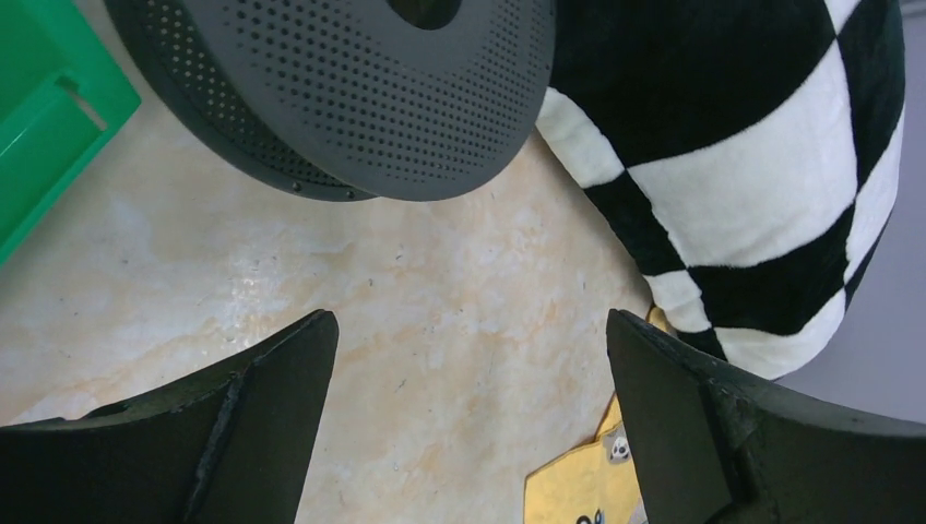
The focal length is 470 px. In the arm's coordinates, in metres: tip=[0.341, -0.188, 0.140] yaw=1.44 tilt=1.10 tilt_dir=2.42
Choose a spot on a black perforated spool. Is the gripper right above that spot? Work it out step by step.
Black perforated spool: pixel (400, 103)
Going straight down, the gripper lands at: (285, 294)
Gap right in the picture ≈ 0.013 m
Gap up in the picture ≈ 0.081 m
Picture right, in the arm's axes = (cos(yaw), sin(yaw)) = (cos(1.44), sin(1.44)) = (0.130, 0.991)
Picture up, in the arm's axes = (-sin(yaw), cos(yaw)) = (-0.991, 0.130)
Move = gap right * picture right + gap up * picture up = 0.013 * (0.130, 0.991) + 0.081 * (-0.991, 0.130) = (-0.079, 0.023) m
Target = tip + move = (0.341, -0.188) + (-0.079, 0.023) = (0.262, -0.165) m
Distance to move = sqrt((-0.079)^2 + 0.023^2) = 0.082 m
Lined up (within 0.02 m)? 0.082 >= 0.02, so no
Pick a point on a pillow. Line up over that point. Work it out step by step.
Pillow: pixel (722, 119)
Going straight down, the gripper lands at: (285, 294)
Gap right in the picture ≈ 0.218 m
Gap up in the picture ≈ 0.104 m
Picture right, in the arm's axes = (cos(yaw), sin(yaw)) = (cos(1.44), sin(1.44)) = (0.130, 0.991)
Picture up, in the arm's axes = (-sin(yaw), cos(yaw)) = (-0.991, 0.130)
Move = gap right * picture right + gap up * picture up = 0.218 * (0.130, 0.991) + 0.104 * (-0.991, 0.130) = (-0.075, 0.230) m
Target = tip + move = (0.341, -0.188) + (-0.075, 0.230) = (0.266, 0.042) m
Distance to move = sqrt((-0.075)^2 + 0.230^2) = 0.242 m
Lined up before moving (within 0.02 m)? 0.242 >= 0.02, so no
